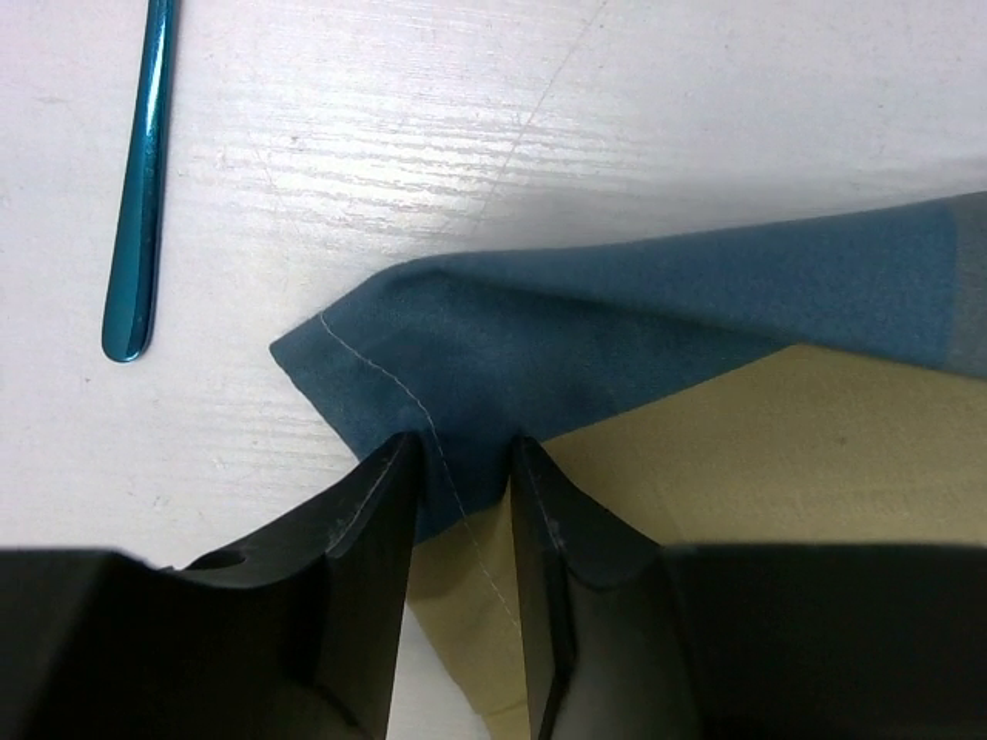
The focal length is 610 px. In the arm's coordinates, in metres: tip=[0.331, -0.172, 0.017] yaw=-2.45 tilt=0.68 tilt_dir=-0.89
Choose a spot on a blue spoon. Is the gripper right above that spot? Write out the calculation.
Blue spoon: at (128, 316)
Going straight down, the gripper lands at: (465, 448)
Error right in the picture ≈ -0.082 m
Error up in the picture ≈ 0.033 m
Picture right, in the arm's axes = (cos(yaw), sin(yaw)) = (cos(-2.45), sin(-2.45)) = (-0.770, -0.638)
Picture up, in the arm's axes = (-sin(yaw), cos(yaw)) = (0.638, -0.770)
Move = error right * picture right + error up * picture up = -0.082 * (-0.770, -0.638) + 0.033 * (0.638, -0.770) = (0.084, 0.027) m
Goal = tip + move = (0.331, -0.172) + (0.084, 0.027) = (0.415, -0.145) m
Length of the move = sqrt(0.084^2 + 0.027^2) = 0.088 m
Lined up (within 0.02 m)? 0.088 >= 0.02, so no
